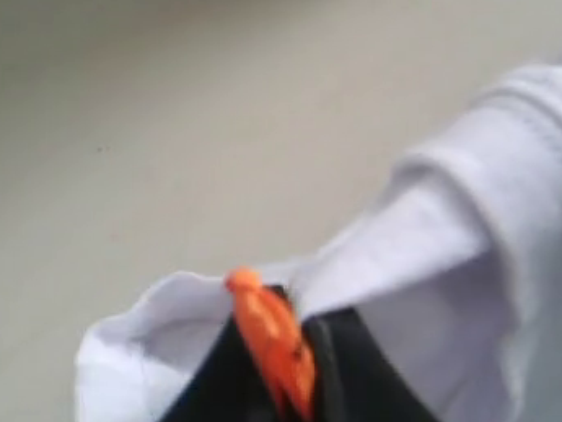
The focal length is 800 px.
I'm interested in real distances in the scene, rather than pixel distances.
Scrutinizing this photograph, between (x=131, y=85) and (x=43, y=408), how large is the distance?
151 mm

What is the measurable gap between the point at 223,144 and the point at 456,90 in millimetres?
106

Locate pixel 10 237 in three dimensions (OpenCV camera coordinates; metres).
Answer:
(-0.124, 0.012, 0.374)

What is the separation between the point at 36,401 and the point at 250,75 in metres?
0.167

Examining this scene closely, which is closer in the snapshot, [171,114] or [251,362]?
[251,362]

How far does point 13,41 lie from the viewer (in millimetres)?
420

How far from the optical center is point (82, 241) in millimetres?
362

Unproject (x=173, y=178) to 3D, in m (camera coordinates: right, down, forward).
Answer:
(-0.049, -0.015, 0.362)

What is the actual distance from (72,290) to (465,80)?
0.632 ft

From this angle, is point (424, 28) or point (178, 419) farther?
point (424, 28)

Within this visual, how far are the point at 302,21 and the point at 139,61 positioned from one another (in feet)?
0.276

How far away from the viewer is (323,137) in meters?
0.349

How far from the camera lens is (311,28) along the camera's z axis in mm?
372

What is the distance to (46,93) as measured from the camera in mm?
401

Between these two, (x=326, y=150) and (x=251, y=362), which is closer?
(x=251, y=362)

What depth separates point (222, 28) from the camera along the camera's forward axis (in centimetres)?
38.7

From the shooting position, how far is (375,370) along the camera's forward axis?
92 millimetres

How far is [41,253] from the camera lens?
366 mm

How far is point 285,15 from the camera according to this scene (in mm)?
380

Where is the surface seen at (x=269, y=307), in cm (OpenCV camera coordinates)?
(-0.1, 1.2, 10.3)
